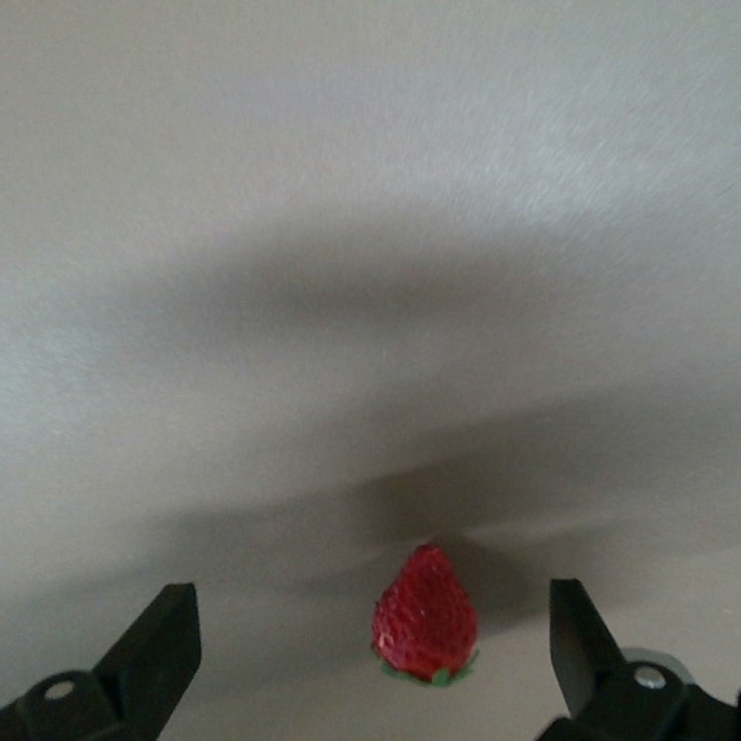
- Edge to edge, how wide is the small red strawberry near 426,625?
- Roughly 2.8 centimeters.
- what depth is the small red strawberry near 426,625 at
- Depth: 16.3 centimeters.
